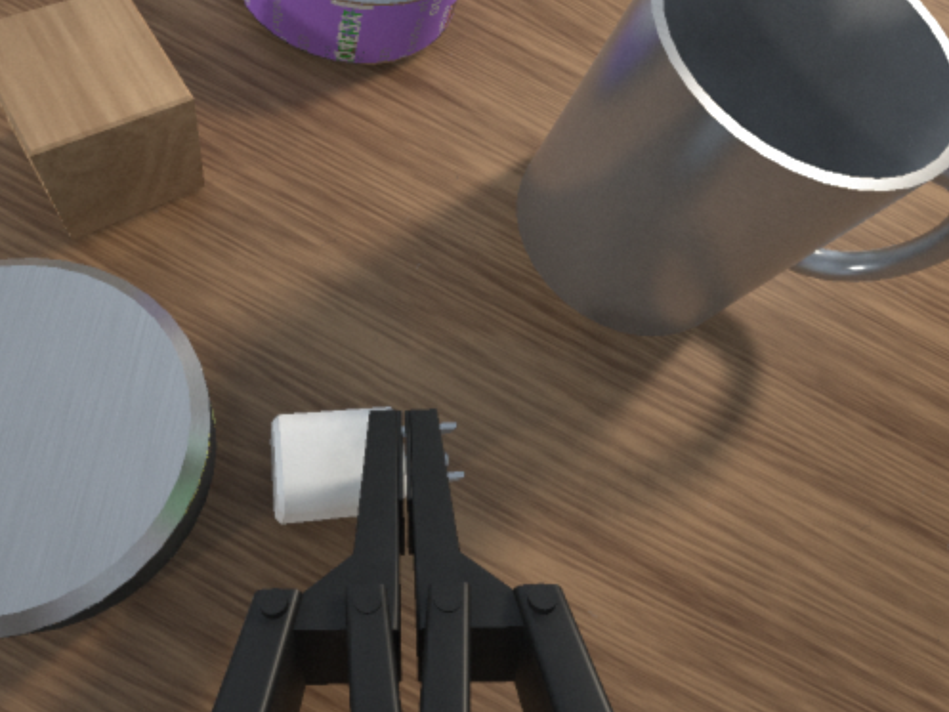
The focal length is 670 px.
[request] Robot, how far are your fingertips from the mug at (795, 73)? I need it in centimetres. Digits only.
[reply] 16.7
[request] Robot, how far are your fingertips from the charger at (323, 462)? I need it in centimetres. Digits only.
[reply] 2.1
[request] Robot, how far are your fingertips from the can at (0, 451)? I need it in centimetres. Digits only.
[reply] 8.6
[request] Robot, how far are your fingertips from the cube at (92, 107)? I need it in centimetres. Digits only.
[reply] 11.3
